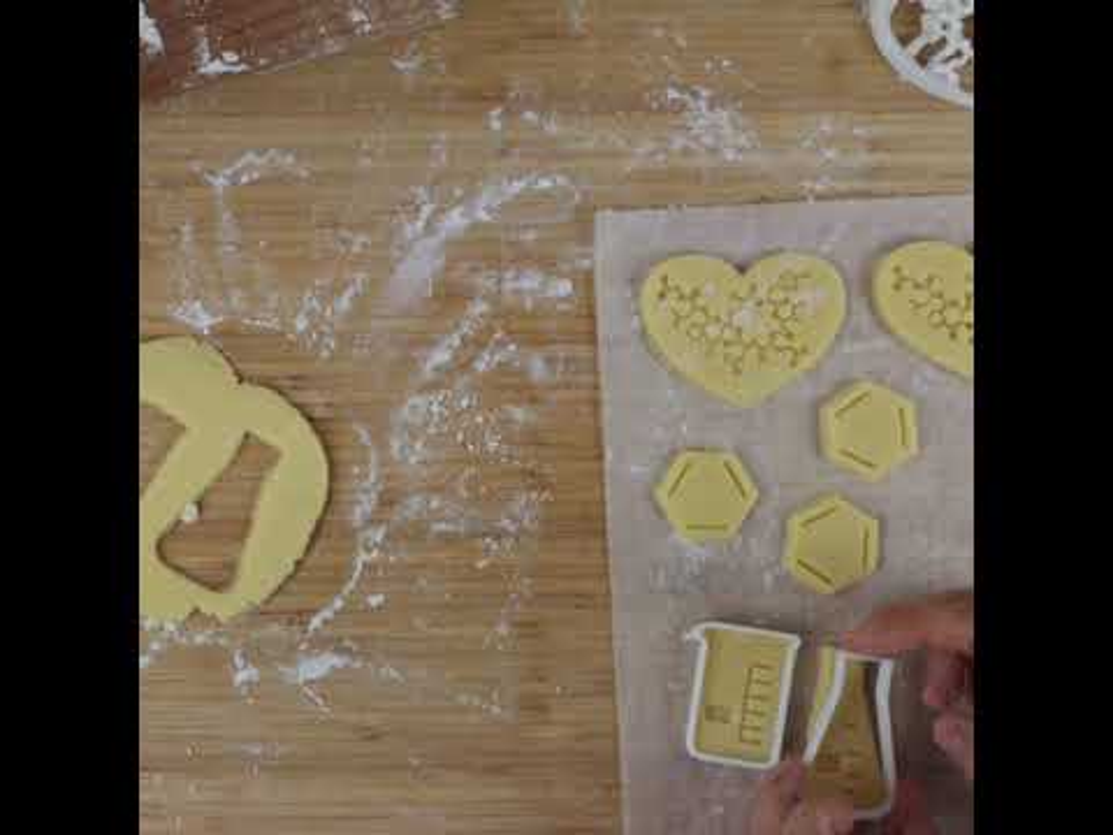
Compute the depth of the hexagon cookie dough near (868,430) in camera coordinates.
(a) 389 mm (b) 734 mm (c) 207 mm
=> b
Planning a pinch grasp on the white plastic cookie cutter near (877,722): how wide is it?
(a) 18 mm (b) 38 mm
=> b
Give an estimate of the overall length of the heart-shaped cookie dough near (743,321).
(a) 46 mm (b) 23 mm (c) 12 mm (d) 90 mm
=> d
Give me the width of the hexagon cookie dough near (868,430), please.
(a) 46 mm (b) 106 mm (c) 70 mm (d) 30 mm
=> a
